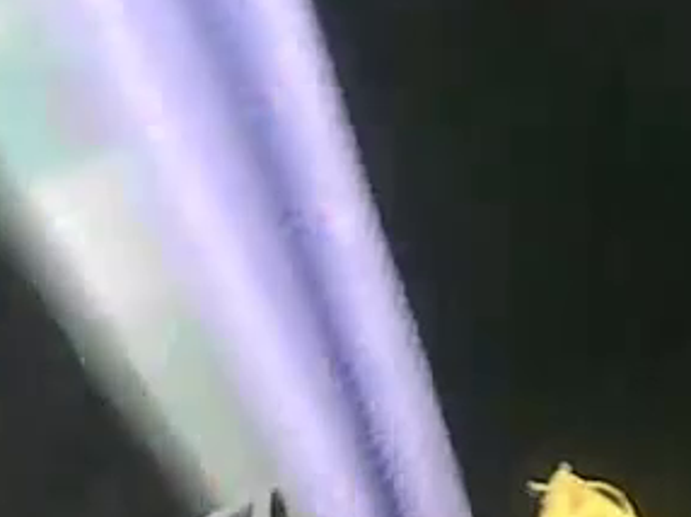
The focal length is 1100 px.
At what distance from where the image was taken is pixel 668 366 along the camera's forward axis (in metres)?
0.22

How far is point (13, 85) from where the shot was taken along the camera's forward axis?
0.20m

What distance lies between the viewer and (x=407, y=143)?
21.3 centimetres

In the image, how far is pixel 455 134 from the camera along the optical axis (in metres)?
0.21

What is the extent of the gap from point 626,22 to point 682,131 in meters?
0.02

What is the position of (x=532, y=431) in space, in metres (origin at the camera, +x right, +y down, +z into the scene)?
(0.038, 0.035, 0.218)

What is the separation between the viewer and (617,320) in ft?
0.72

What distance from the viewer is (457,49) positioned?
0.21 meters

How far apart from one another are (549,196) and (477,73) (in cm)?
2.8

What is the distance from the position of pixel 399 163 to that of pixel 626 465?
0.254ft

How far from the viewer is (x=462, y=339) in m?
0.22

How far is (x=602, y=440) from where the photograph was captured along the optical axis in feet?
0.72

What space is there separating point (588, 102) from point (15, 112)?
0.11 meters

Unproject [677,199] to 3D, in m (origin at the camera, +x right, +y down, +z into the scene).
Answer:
(0.067, -0.012, 0.219)

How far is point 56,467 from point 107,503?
0.01 metres

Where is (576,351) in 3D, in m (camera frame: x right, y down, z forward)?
(0.046, 0.019, 0.218)

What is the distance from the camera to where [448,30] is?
0.21 m
